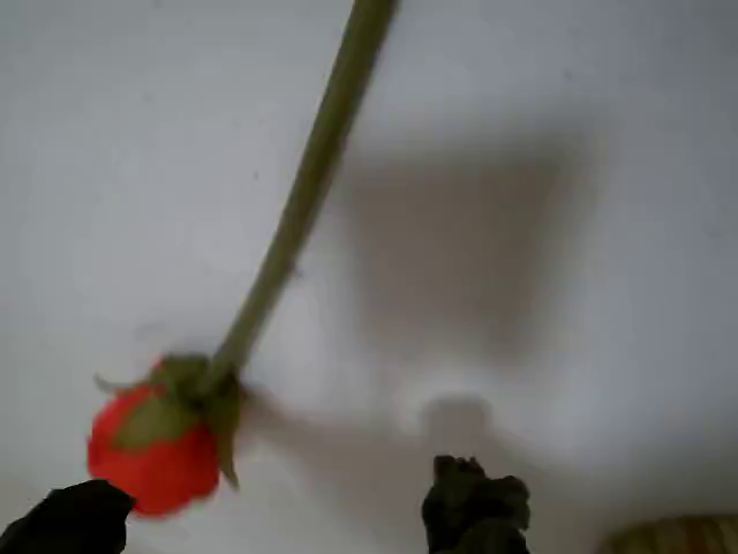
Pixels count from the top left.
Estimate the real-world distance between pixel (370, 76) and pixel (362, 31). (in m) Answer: 0.009
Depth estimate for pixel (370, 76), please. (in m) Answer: 0.094
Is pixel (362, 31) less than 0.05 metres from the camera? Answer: no
